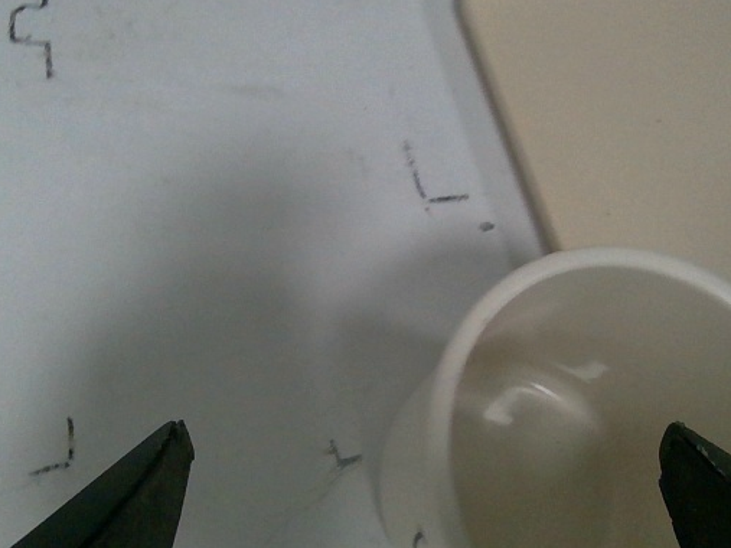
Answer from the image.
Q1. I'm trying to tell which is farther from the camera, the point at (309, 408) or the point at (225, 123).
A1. The point at (225, 123), it's more distant.

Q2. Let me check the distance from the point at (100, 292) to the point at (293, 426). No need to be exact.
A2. Best guess: 81 millimetres.

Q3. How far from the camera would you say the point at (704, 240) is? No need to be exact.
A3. 244 millimetres.

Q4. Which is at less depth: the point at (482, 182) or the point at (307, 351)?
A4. The point at (307, 351), it seems.

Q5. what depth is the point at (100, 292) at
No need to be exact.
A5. 197 millimetres, roughly.

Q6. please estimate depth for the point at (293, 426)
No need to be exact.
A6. It's roughly 188 millimetres from the lens.

